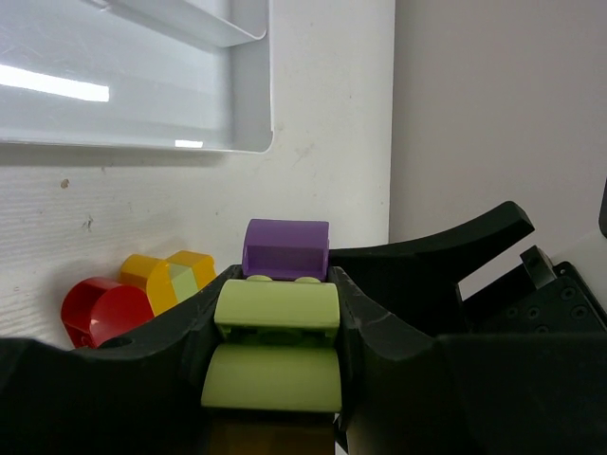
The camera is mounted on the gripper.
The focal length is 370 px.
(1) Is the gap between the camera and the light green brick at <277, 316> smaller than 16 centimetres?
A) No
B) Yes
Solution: B)
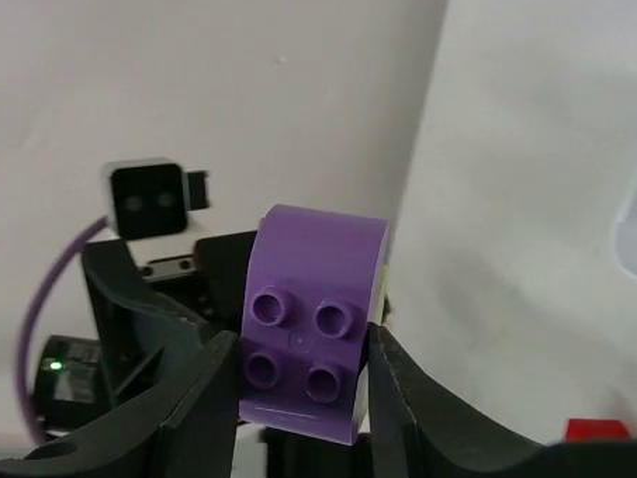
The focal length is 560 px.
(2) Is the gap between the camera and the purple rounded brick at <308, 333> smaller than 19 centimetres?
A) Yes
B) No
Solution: A)
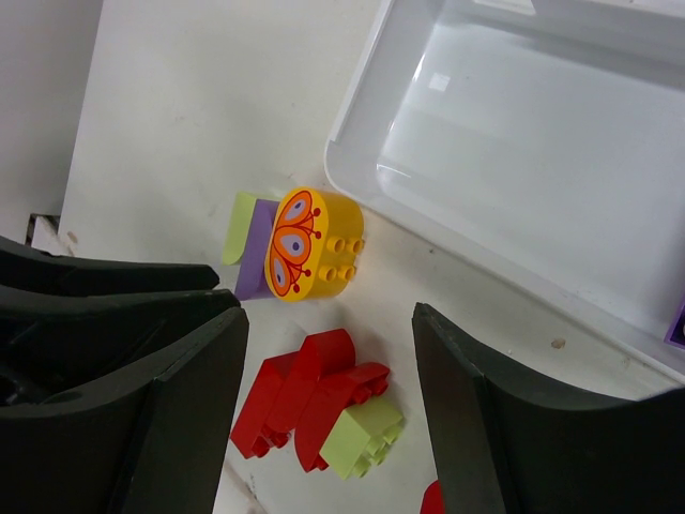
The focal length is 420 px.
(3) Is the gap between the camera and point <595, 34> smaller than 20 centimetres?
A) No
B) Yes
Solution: B)
